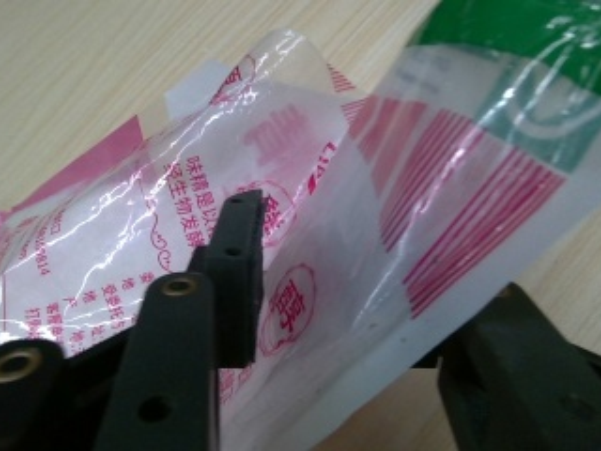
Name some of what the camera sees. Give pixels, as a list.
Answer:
- bag (123,205)

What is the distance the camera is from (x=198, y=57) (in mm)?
207

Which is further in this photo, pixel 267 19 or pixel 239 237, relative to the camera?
pixel 267 19

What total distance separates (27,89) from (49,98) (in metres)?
0.029

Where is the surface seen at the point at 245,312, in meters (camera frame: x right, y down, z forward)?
(-0.011, 0.017, 0.079)

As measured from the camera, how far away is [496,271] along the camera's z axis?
64 millimetres

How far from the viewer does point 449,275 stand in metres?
0.066

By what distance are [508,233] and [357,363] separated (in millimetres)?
33

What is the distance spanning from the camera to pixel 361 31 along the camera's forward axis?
178 millimetres

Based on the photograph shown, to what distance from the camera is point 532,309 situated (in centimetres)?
6.9

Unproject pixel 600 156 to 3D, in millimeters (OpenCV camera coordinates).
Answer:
(47, -11, 65)

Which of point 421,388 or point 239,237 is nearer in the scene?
point 239,237

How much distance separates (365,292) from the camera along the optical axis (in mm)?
73

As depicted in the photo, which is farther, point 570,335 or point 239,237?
point 570,335

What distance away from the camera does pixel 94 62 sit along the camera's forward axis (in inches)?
9.24

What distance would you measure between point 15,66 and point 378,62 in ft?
0.810

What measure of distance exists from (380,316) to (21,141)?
0.779 ft

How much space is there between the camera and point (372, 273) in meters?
0.073
